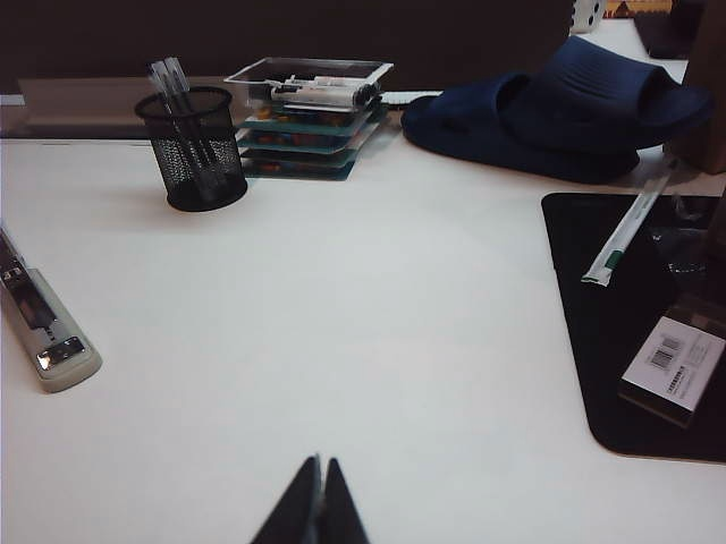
1. What's farther from the viewpoint: the black mat near (641, 329) or pixel (463, 282)?
Pixel (463, 282).
2. How far does pixel (47, 98) lie from the point of view of this shot?
77.5 centimeters.
3. Of pixel (40, 272) and pixel (692, 434), which one is farther from the camera?
Pixel (40, 272).
4. Estimate the camera's range to pixel (470, 215).
48.5 centimeters.
5. Find the depth of pixel (655, 303).
36.4 centimeters.
6. Guess how far pixel (414, 248) is from the lens.
44.7 centimeters.
